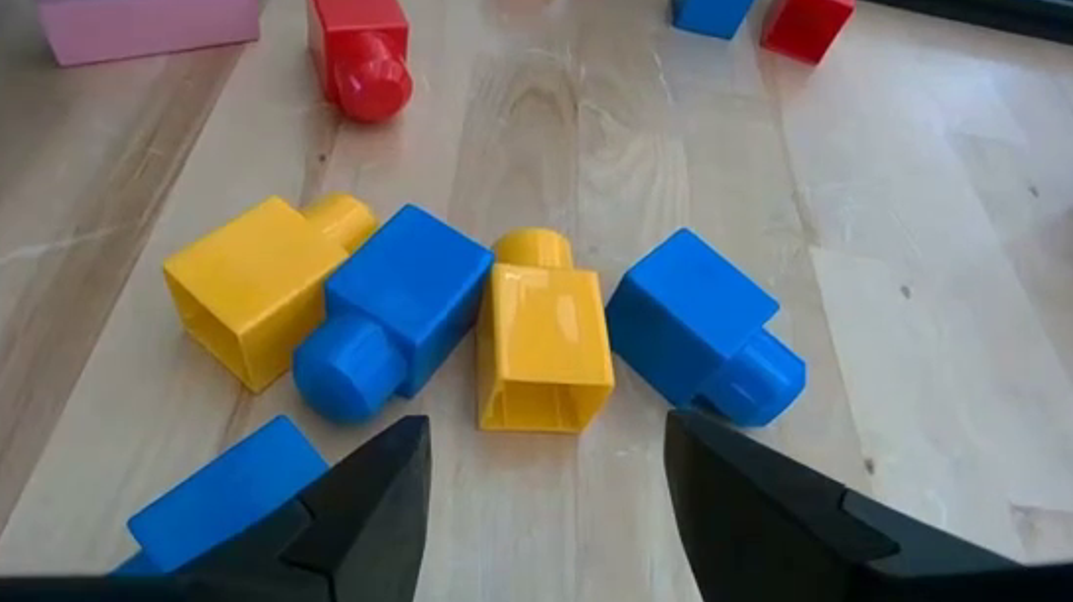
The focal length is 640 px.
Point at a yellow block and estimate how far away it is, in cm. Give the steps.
Pixel: (245, 278)
Opposite edges: (228, 224), (323, 312)
Size in the image = √((323 - 228)² + (312 - 224)²) = 129 px
Real size ≈ 3.4 cm
Depth = focal length · real size / size in the image = 640 · 3.4 / 129 = 16.9 cm
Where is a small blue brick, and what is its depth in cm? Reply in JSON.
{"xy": [270, 465], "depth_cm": 13.7}
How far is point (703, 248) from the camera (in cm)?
19.4
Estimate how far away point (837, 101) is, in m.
0.311
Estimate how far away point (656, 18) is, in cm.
32.5
